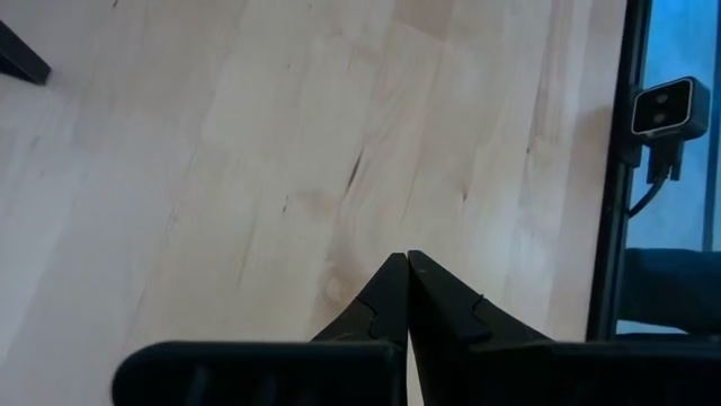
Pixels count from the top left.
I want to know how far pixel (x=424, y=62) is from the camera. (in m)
Maybe 0.281 m.

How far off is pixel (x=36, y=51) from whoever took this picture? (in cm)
19.5 cm.

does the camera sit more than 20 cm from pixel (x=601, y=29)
yes

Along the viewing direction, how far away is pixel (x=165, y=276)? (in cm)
20.7 cm.

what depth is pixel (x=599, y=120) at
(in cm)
Close to 34.7 cm.

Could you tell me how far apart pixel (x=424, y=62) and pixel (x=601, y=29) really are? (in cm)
The distance is about 21.7 cm.

